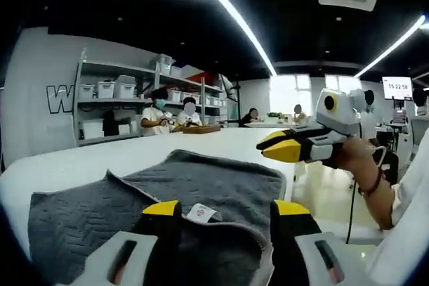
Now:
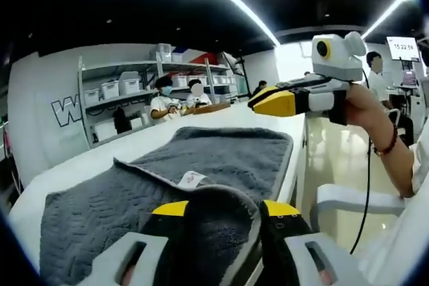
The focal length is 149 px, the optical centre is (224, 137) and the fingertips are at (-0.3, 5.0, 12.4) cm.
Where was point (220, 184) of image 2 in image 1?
[233, 222]
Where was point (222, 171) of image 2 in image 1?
[225, 204]
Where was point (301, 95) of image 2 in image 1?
[306, 145]
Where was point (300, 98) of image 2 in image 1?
[304, 148]
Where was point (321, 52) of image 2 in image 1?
[327, 106]
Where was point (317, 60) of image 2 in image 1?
[323, 111]
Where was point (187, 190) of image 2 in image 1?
[199, 224]
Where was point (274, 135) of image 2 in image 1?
[269, 172]
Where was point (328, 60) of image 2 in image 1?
[332, 113]
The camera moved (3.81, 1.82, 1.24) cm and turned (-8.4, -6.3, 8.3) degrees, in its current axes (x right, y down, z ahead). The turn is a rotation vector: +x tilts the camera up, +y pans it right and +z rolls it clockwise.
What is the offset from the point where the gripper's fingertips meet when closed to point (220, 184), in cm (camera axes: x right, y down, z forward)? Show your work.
Same point in image 1: (233, 222)
Lens distortion: too large to triangulate
Depth ≈ 12.0 cm
Right of the camera = (x - centre x) * depth / focal length = (220 - 224) * 12.0 / 149 = -0.3 cm
Down from the camera = (y - centre y) * depth / focal length = (184 - 137) * 12.0 / 149 = 3.8 cm
Offset = (right, down, depth) - fingertips = (-0.3, 3.8, 12.0) - (-0.3, 5.0, 12.4) = (0.0, -1.2, -0.4) cm
Between the fingers? maybe
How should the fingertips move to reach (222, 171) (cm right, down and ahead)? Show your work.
Same point in image 1: (225, 204)
Lens distortion: small
Corrected for the turn = (225, 204) rotated by (8.4, 6.3, -8.3) degrees = (249, 178)
Disparity in x = 249 - 222 = 27 px
Pixels from centre = 249 - 224 = 25 px
Depth = (focal length * move right - pixels from centre * move ahead) / disparity = (149 * 3.81 - 25 * 1.24) / 27 = (567.69 - 31) / 27 = 536.69 / 27 = 19.9 cm
Right of the camera = (x - centre x) * depth / focal length = (222 - 224) * 19.9 / 149 = -0.3 cm
Down from the camera = (y - centre y) * depth / focal length = (171 - 137) * 19.9 / 149 = 4.5 cm
Offset = (right, down, depth) - fingertips = (-0.3, 4.5, 19.9) - (-0.3, 5.0, 12.4) = (0.0, -0.5, 7.5) cm
Between the fingers? no
